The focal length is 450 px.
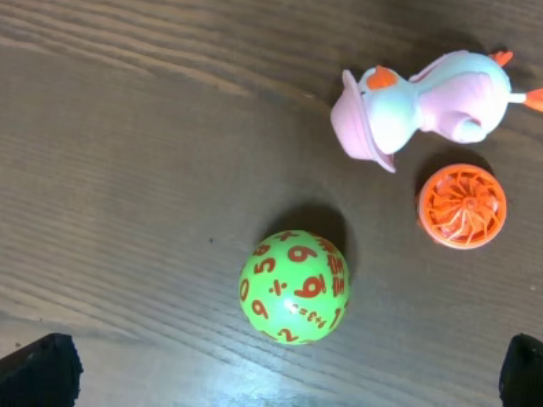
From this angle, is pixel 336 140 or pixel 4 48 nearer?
pixel 336 140

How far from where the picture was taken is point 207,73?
1.042ft

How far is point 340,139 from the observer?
27.2 centimetres

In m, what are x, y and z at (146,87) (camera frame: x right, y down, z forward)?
(-0.090, -0.084, 0.322)

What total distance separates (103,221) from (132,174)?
3.9 cm

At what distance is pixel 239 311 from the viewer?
304 millimetres

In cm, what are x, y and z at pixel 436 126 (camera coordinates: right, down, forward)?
(9.8, -4.5, 26.1)

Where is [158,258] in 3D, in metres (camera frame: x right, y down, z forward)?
(-0.079, 0.038, 0.313)

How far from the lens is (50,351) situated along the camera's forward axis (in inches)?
3.46

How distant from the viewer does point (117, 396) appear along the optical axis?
310 millimetres

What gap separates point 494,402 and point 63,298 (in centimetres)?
30.0

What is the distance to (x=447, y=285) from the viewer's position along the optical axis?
290mm

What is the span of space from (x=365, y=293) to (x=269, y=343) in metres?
0.073

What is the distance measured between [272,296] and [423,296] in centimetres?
11.4

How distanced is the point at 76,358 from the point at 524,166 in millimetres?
290

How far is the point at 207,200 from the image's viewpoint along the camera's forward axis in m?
0.312

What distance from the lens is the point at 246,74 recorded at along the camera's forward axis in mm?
314

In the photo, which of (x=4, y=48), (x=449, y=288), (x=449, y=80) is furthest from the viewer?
(x=4, y=48)

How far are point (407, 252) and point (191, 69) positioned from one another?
7.79 inches

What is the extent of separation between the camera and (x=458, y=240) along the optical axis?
0.879ft

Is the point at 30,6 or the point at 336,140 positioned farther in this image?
the point at 30,6

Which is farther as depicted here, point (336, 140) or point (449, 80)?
point (336, 140)

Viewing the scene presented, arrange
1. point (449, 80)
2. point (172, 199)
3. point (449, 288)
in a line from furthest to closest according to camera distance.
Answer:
point (172, 199)
point (449, 288)
point (449, 80)
